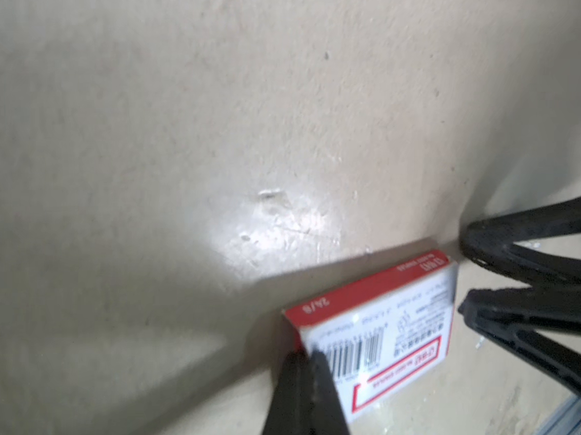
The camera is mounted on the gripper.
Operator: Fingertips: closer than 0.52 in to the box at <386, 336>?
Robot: No.
